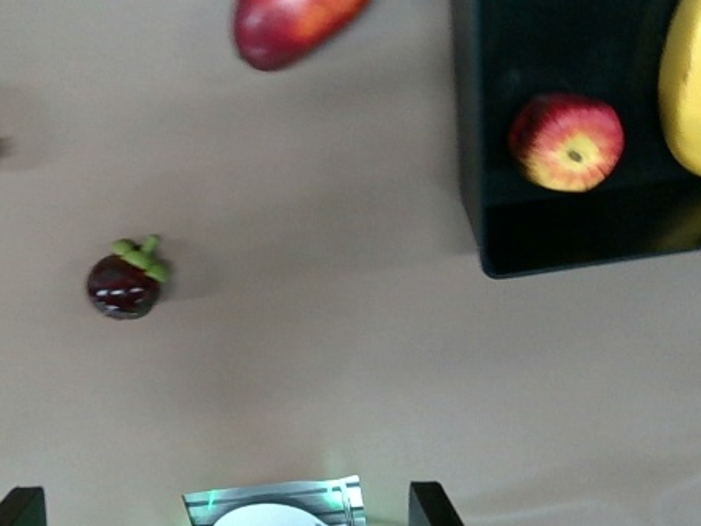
**Question:** From the camera's viewpoint, would 'go right of the mangosteen' be a good hint for finding the apple?
**Answer:** Yes.

**Question:** If the mangosteen were turned to face away from the apple, which way would it face in the image, left or right?
**Answer:** Left.

